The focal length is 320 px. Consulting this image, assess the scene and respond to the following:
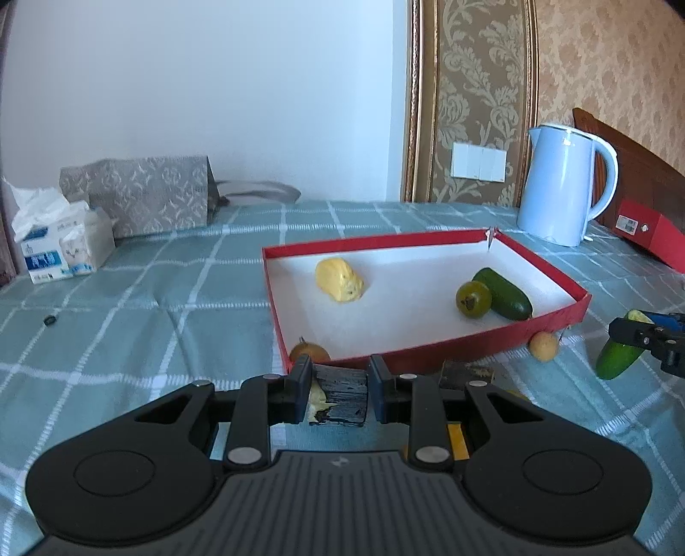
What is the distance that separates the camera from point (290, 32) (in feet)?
1.958

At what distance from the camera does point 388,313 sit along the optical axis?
0.290 meters

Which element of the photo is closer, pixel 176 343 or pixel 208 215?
pixel 176 343

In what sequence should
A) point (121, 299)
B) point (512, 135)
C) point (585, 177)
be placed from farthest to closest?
point (512, 135) → point (585, 177) → point (121, 299)

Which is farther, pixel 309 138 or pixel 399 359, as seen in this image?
pixel 309 138

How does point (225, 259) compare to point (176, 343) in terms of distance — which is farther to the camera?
point (225, 259)

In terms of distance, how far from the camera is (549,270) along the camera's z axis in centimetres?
32.5

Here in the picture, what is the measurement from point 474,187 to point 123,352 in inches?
32.68

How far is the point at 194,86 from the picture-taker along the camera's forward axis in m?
0.616

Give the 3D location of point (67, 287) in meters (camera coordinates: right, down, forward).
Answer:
(-0.357, 0.003, 0.308)

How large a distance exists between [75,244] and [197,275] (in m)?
0.192

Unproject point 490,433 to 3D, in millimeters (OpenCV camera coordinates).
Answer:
(36, 35, 64)

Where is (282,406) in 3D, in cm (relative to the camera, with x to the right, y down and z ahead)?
(-1.9, 4.0, 9.8)

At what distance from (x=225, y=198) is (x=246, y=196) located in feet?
0.140

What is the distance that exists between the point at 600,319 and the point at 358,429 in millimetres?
320

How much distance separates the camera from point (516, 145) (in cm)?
73.2

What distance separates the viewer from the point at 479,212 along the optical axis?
634 millimetres

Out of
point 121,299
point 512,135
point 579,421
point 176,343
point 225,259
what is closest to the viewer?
point 579,421

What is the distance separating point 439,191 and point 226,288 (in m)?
0.620

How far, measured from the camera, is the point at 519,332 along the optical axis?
0.235 meters

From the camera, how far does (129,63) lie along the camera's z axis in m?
0.537

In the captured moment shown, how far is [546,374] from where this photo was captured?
0.220 metres

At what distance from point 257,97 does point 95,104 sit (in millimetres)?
462
